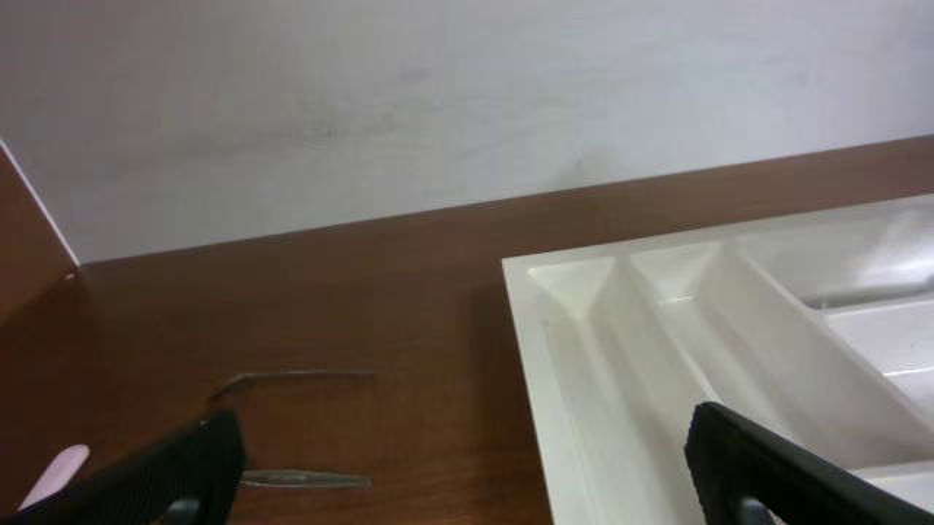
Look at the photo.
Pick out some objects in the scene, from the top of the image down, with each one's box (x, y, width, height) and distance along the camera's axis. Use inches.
- white plastic cutlery tray: [503, 197, 431, 328], 10.6 in
- metal utensil: [241, 470, 131, 19], 11.6 in

